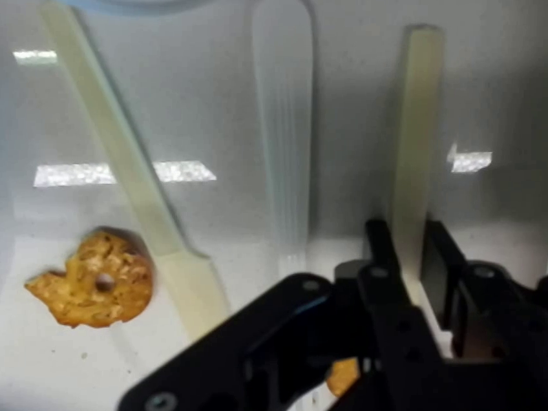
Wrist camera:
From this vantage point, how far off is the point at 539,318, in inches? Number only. 3.7
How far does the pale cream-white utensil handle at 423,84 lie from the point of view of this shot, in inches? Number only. 5.7
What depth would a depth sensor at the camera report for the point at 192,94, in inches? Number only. 5.7
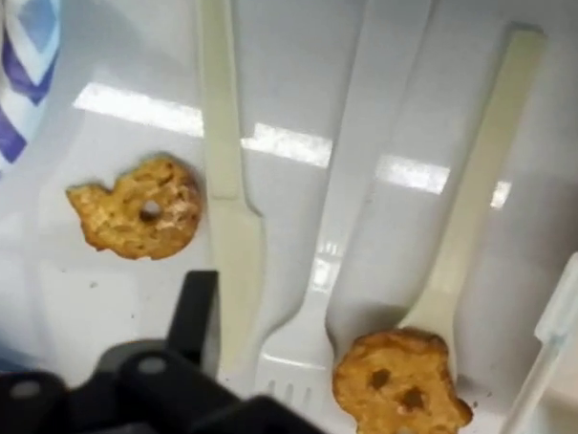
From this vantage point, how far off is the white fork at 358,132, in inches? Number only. 8.3
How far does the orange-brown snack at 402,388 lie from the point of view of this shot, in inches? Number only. 9.4
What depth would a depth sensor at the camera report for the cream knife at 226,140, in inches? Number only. 8.3
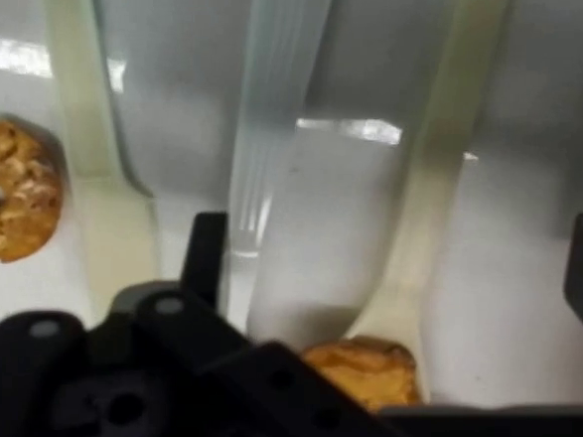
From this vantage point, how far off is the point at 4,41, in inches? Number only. 5.8
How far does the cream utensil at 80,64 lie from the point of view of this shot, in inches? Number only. 5.9
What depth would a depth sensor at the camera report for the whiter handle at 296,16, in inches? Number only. 5.9
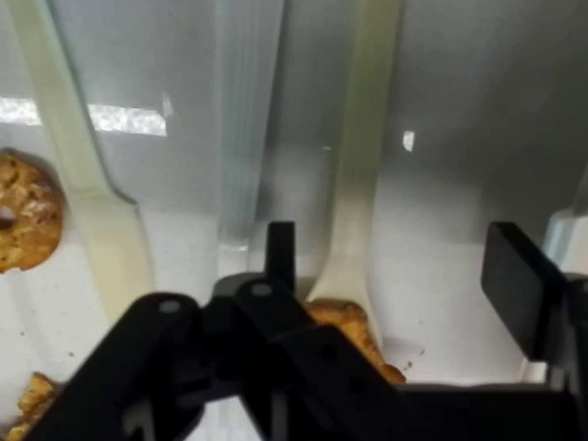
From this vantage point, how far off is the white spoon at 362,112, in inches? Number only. 6.2
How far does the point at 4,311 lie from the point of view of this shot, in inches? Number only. 7.0
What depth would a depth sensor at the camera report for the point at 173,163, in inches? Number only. 6.3
